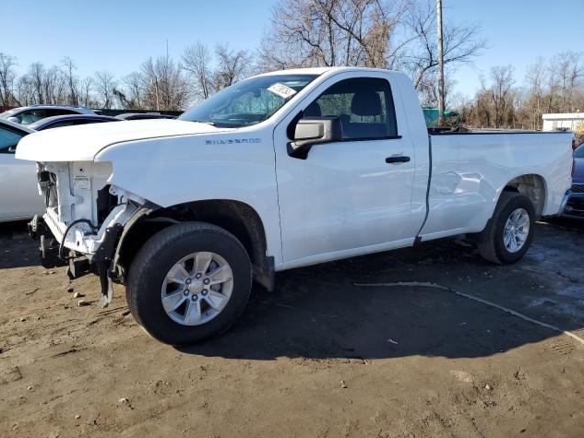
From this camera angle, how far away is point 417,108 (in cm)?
453

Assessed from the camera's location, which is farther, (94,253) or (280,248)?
(280,248)

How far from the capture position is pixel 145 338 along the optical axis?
11.9 ft

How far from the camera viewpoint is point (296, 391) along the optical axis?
118 inches

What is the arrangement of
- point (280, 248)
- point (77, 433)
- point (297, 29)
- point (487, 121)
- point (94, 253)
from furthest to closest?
point (487, 121) → point (297, 29) → point (280, 248) → point (94, 253) → point (77, 433)

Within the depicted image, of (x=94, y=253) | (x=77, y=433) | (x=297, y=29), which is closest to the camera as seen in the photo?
(x=77, y=433)

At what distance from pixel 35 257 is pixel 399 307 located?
163 inches

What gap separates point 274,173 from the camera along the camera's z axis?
3584 mm

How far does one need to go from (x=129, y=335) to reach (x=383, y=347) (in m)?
1.90

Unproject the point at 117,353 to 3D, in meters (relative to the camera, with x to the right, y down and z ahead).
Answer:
(-1.22, 0.94, 3.40)

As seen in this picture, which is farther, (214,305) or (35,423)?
(214,305)

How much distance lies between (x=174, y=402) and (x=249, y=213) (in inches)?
55.7

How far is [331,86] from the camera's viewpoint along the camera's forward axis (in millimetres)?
4037

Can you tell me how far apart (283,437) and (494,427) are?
1.18 m

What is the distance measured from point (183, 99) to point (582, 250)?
44.2 meters

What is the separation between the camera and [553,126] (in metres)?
44.2

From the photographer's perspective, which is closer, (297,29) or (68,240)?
(68,240)

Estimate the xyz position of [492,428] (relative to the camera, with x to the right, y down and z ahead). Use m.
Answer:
(1.11, 1.16, 2.70)

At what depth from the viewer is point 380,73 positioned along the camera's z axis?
14.5 ft

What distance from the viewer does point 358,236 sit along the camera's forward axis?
4.18 m

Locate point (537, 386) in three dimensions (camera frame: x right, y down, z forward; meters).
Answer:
(1.57, 1.08, 3.12)

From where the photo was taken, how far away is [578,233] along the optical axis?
24.2ft

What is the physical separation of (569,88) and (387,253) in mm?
64219
